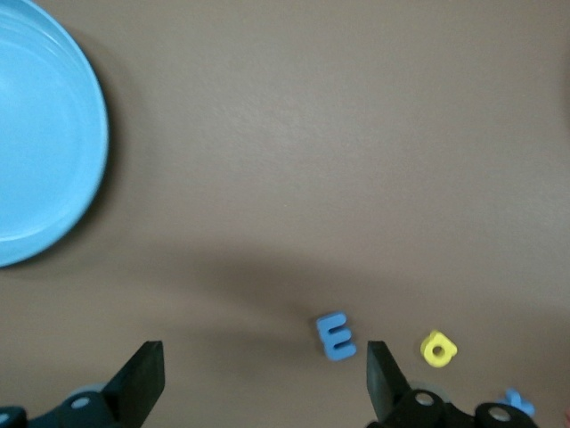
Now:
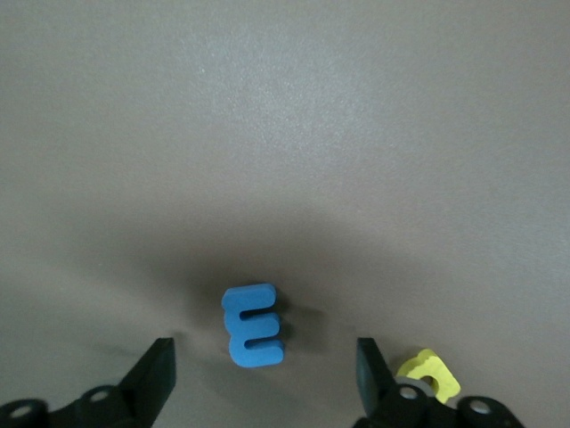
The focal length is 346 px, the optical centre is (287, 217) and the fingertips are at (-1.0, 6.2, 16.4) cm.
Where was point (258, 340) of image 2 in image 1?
[340, 343]
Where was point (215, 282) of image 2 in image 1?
[312, 313]
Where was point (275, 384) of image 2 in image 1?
[353, 367]
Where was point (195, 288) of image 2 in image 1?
[301, 321]
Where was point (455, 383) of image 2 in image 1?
[454, 346]
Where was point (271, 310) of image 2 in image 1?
[344, 326]
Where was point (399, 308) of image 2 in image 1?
[414, 309]
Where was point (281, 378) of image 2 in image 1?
[357, 363]
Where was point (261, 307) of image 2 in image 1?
[339, 325]
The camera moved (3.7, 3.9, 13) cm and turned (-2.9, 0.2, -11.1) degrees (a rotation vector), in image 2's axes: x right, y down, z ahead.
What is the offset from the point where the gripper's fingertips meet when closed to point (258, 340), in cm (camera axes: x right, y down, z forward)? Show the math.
In image 1: (340, 343)
Lens distortion: small
Without the rotation = (340, 343) rotated by (2.9, -0.2, 11.1) degrees = (315, 331)
Parallax in x = 315 - 258 = 57 px
Pixels from centre = 315 - 287 = 28 px
Depth = (focal length × move right - pixels from centre × move ahead) / parallax = (346 × 3.7 - 28 × 13) / 57 = (1280.2 - 364) / 57 = 916.2 / 57 = 16.1 cm
Right of the camera = (x - centre x) × depth / focal length = (258 - 287) × 16.1 / 346 = -1.3 cm
Down from the camera = (y - centre y) × depth / focal length = (340 - 217) × 16.1 / 346 = 5.7 cm
Offset = (right, down, depth) - fingertips = (-1.3, 5.7, 16.1) - (-1.0, 6.2, 16.4) = (-0.3, -0.5, -0.3) cm
Would the fingertips close on that exact spot? yes
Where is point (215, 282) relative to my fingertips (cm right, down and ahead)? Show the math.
In image 1: (312, 313)
Lens distortion: small
Without the rotation = (312, 313) rotated by (2.9, -0.2, 11.1) degrees = (293, 297)
Parallax in x = 293 - 215 = 78 px
Pixels from centre = 293 - 287 = 6 px
Depth = (focal length × move right - pixels from centre × move ahead) / parallax = (346 × 3.7 - 6 × 13) / 78 = (1280.2 - 78) / 78 = 1202.2 / 78 = 15.4 cm
Right of the camera = (x - centre x) × depth / focal length = (215 - 287) × 15.4 / 346 = -3.2 cm
Down from the camera = (y - centre y) × depth / focal length = (282 - 217) × 15.4 / 346 = 2.9 cm
Offset = (right, down, depth) - fingertips = (-3.2, 2.9, 15.4) - (-1.0, 6.2, 16.4) = (-2.2, -3.3, -1.0) cm
Would the fingertips close on that exact spot? no
